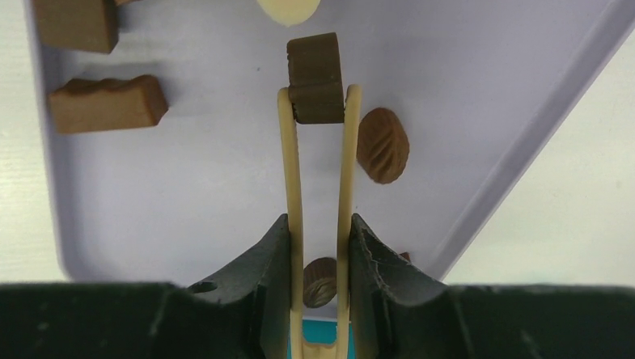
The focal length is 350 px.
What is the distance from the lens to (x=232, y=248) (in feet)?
0.666

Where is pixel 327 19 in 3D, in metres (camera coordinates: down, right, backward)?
(-0.063, 0.004, -0.136)

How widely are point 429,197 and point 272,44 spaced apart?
11.9 centimetres

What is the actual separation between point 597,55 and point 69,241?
268 mm

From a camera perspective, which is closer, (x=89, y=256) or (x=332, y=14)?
(x=332, y=14)

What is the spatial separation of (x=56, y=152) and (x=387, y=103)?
14.5 centimetres

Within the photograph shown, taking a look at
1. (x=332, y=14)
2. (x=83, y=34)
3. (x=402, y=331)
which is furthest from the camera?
(x=332, y=14)

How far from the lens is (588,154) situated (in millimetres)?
195

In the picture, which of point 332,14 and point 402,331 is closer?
point 402,331

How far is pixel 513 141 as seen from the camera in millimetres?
180

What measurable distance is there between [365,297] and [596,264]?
27.7 centimetres

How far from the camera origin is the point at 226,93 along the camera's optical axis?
15.0 cm

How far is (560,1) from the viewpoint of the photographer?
14.1cm

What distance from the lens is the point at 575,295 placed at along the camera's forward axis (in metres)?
0.033

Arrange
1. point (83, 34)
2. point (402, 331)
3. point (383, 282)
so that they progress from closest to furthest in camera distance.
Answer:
point (402, 331) → point (383, 282) → point (83, 34)

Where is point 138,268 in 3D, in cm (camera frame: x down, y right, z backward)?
(5.2, -10.4, -20.4)

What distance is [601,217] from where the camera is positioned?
23.0 centimetres

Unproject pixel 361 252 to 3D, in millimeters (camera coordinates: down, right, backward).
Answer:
(21, 12, -98)

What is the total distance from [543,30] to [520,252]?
0.512 feet

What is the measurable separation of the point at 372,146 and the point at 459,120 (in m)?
0.047

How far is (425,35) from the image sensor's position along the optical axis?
5.66 inches

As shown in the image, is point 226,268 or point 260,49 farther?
point 260,49

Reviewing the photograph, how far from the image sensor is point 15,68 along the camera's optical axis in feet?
0.445
